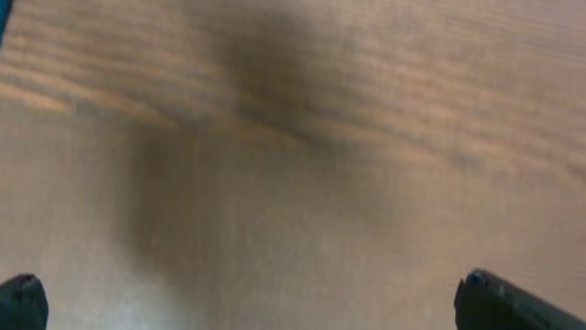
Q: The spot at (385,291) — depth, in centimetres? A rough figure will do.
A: 25
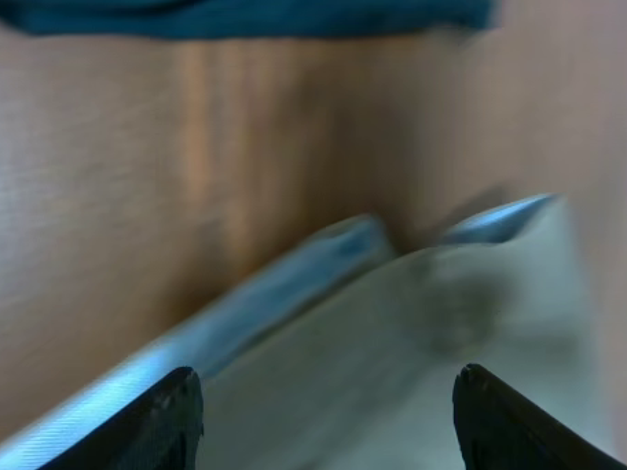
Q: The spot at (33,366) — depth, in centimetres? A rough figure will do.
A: 12
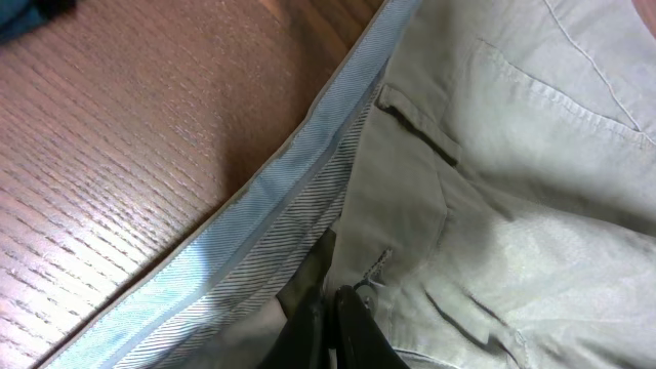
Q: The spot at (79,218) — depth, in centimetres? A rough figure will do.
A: 13
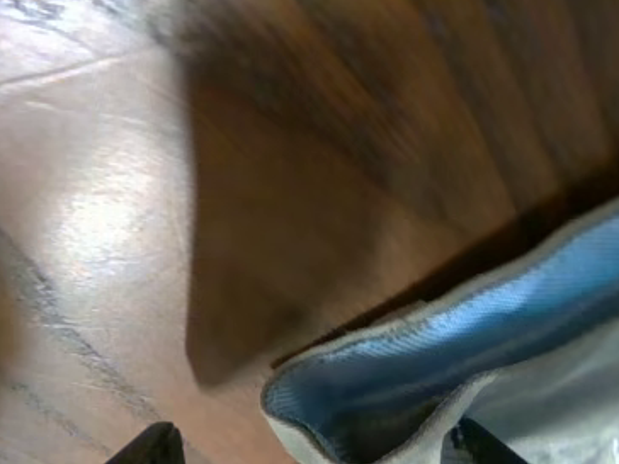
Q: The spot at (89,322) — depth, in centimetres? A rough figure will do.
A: 9
